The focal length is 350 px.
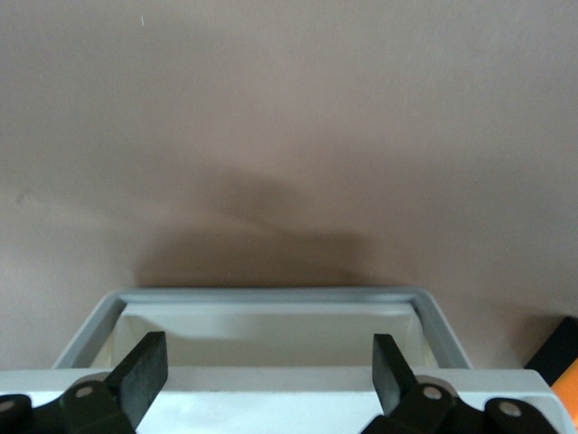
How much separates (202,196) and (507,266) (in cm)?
26.2

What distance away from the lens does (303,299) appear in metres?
0.30

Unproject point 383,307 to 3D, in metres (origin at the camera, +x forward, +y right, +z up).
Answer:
(0.298, 0.078, -0.074)

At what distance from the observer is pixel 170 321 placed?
300 mm

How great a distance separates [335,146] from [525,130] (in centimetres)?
13.4

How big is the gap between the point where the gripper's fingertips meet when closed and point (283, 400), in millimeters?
25

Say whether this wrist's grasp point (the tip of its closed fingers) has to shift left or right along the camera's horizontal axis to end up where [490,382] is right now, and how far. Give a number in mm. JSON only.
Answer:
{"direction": "right", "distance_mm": 103}

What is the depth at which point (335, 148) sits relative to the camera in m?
0.26

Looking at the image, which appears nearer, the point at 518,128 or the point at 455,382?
the point at 455,382

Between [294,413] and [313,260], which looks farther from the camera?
[313,260]

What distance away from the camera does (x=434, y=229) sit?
283mm

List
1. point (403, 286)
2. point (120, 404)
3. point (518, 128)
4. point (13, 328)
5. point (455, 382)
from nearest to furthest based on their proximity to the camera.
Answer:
point (120, 404)
point (455, 382)
point (518, 128)
point (403, 286)
point (13, 328)

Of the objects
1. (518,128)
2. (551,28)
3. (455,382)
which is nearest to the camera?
(455,382)

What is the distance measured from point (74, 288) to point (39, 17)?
0.22m

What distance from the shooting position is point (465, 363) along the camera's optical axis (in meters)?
0.23

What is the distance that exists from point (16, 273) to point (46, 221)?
71 mm

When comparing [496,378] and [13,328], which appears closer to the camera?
[496,378]

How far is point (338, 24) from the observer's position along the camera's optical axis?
219 mm

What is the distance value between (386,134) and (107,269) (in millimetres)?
264

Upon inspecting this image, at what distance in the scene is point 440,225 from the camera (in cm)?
28.2

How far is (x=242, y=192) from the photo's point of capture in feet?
0.90

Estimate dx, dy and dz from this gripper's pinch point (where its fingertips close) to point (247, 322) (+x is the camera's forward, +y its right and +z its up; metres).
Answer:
(0.135, -0.027, -0.024)

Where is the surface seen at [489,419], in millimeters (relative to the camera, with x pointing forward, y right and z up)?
(95, 54, -55)

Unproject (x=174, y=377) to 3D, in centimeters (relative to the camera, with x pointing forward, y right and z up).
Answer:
(16.9, -5.7, -7.6)

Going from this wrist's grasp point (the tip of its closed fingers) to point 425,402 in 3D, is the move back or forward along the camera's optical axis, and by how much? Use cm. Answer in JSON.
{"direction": "back", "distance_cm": 6.4}

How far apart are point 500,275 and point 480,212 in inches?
2.69

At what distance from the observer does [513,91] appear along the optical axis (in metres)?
0.23
